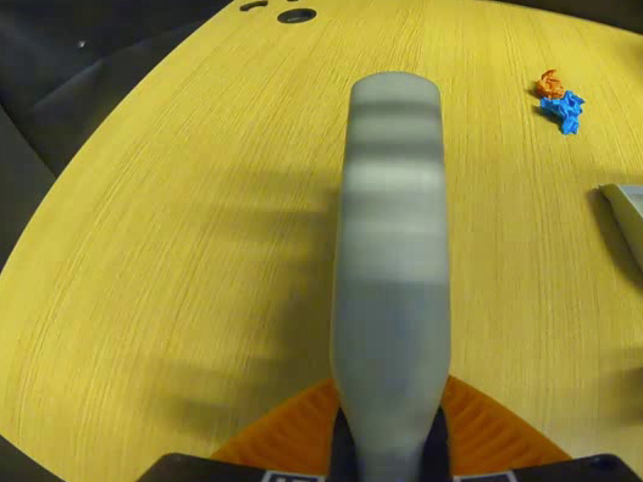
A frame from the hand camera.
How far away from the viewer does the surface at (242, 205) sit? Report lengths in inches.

11 inches

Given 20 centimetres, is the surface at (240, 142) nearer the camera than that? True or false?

false

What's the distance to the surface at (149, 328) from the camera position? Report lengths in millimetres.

240 millimetres

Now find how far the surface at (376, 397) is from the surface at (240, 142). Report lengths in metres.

0.27 metres

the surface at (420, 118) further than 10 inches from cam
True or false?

false

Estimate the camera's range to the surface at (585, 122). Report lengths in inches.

11 inches

